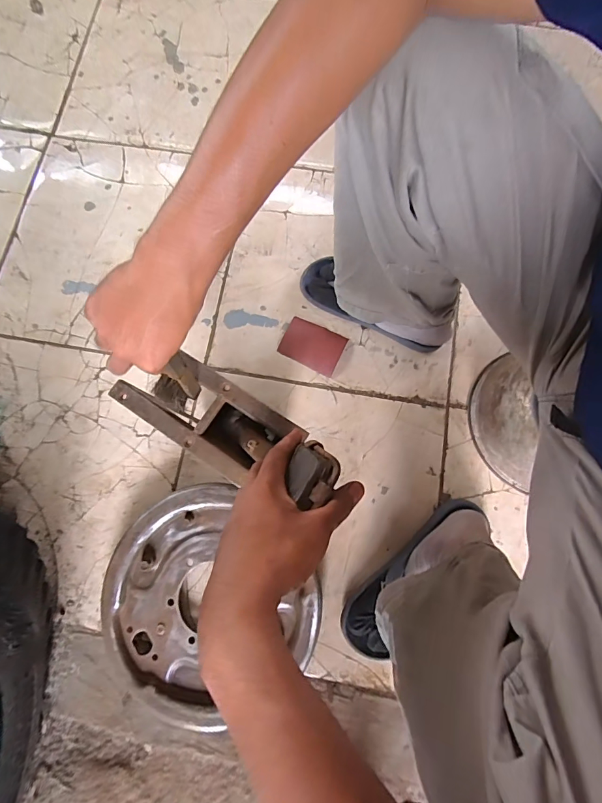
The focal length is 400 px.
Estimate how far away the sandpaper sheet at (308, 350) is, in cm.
68.2
